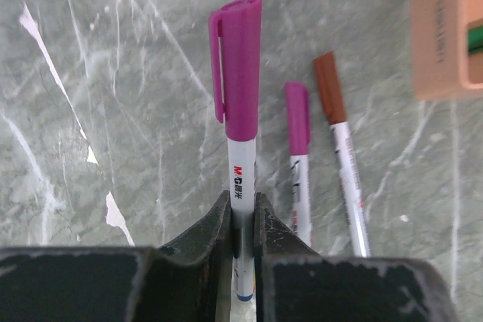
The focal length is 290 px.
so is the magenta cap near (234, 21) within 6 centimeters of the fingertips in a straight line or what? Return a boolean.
false
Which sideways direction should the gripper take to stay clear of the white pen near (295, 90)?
left
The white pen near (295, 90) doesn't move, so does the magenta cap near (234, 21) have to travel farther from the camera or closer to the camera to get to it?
farther
